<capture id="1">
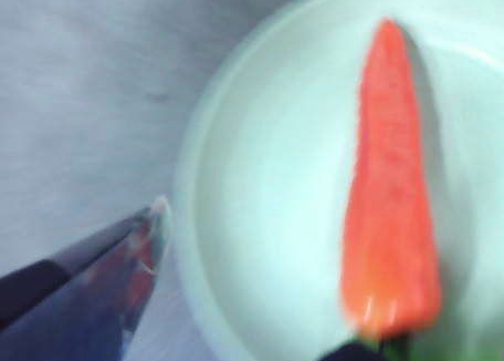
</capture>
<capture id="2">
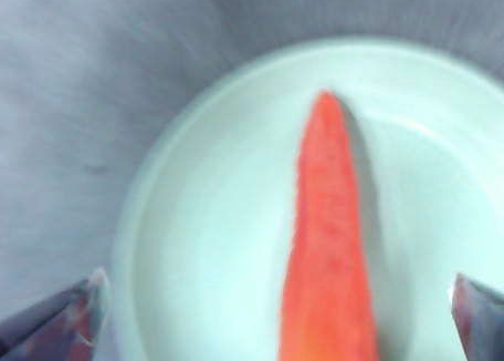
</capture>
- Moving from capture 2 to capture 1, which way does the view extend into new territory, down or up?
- Down.
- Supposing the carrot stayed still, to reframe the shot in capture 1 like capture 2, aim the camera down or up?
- Up.
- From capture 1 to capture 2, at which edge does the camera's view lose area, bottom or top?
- Bottom.
